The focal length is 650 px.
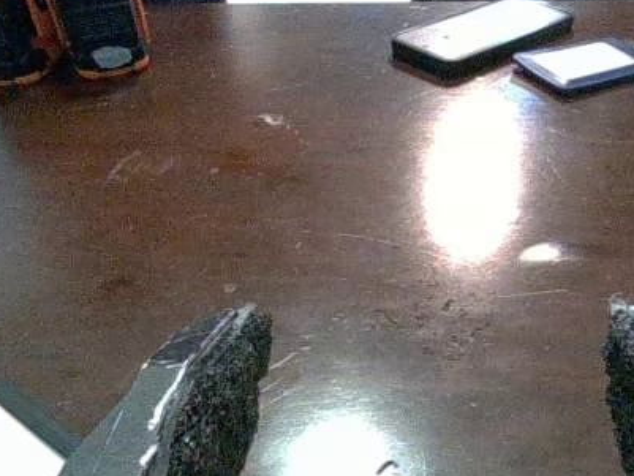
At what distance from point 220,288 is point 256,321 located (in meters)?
0.22

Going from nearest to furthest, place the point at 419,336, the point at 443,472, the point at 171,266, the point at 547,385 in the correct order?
1. the point at 443,472
2. the point at 547,385
3. the point at 419,336
4. the point at 171,266

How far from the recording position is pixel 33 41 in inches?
21.50

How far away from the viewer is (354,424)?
0.819 feet

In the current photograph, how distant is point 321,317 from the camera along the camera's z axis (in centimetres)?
30.1

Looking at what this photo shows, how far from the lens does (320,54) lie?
57.1cm

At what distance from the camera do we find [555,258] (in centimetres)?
32.2

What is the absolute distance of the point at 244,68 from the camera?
55.5 centimetres

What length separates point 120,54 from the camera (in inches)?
21.65

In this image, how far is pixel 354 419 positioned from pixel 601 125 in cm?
29.7

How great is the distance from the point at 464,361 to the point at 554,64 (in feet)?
1.07

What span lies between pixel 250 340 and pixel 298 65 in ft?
1.57

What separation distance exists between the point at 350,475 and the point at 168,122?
12.86 inches

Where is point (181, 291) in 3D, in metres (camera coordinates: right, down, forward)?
(-0.067, 0.027, 0.325)

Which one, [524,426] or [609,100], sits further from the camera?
[609,100]

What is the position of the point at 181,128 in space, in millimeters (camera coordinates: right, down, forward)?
(-97, -79, 474)

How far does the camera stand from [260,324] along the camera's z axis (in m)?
0.11

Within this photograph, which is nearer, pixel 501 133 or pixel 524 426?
pixel 524 426

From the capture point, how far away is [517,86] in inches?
19.43

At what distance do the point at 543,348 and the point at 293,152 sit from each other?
0.735 ft

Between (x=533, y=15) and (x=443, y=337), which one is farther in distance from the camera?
(x=533, y=15)

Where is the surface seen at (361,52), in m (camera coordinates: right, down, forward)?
(0.040, -0.164, 0.569)

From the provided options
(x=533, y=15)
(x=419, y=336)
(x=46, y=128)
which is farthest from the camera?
(x=533, y=15)
